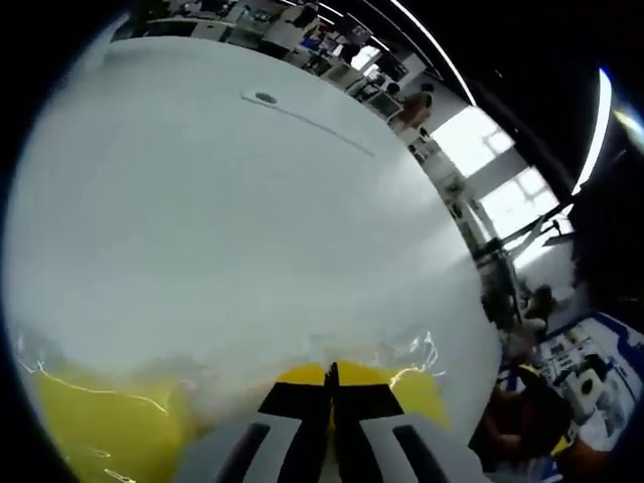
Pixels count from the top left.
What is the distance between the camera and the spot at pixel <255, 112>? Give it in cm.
Somewhere near 22.0 centimetres.

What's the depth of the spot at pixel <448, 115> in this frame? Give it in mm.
Roughly 3789 millimetres from the viewpoint.

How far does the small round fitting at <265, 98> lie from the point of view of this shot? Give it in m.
The depth is 0.256 metres.

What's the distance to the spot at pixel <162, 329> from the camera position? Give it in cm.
About 8.0 centimetres from the camera.

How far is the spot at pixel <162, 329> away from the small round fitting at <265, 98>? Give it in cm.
They're about 35.1 centimetres apart.

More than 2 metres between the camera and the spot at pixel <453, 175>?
yes

